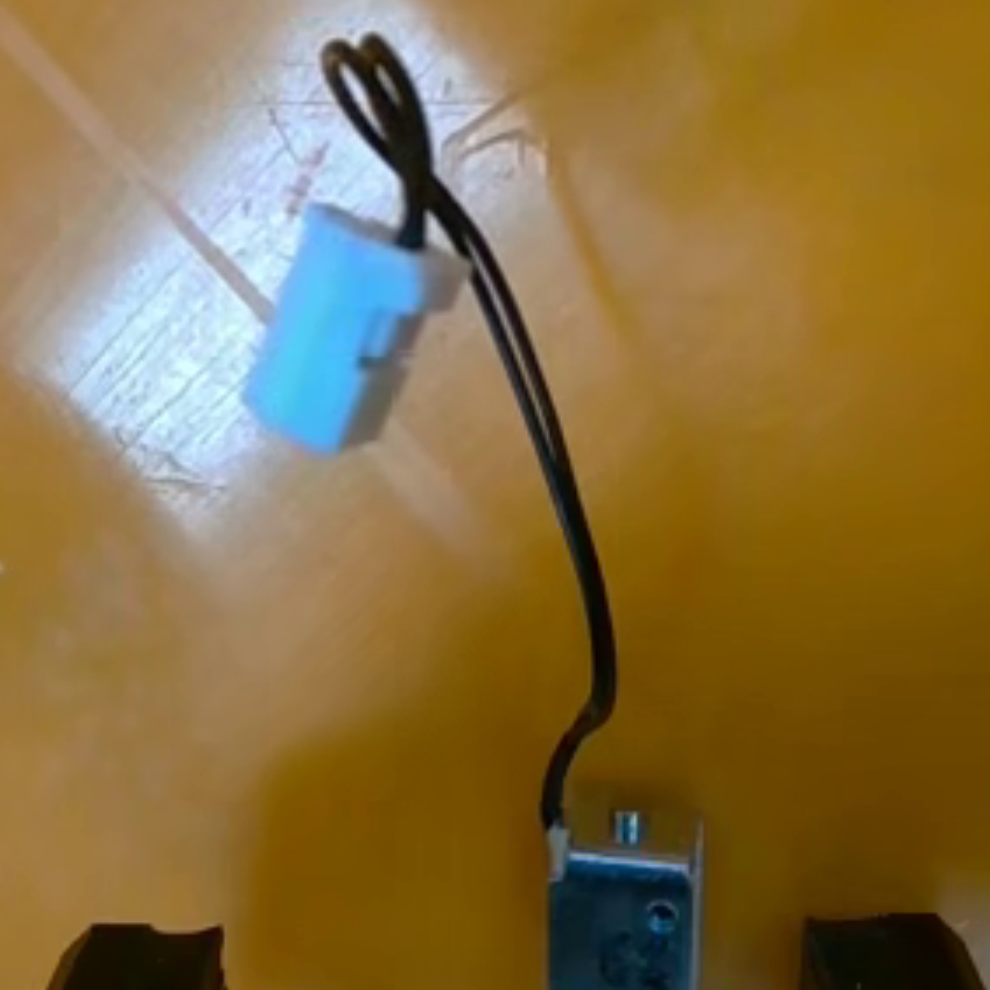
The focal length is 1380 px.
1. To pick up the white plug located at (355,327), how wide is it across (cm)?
About 1.0 cm across.
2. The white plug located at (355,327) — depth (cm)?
Close to 9.9 cm.
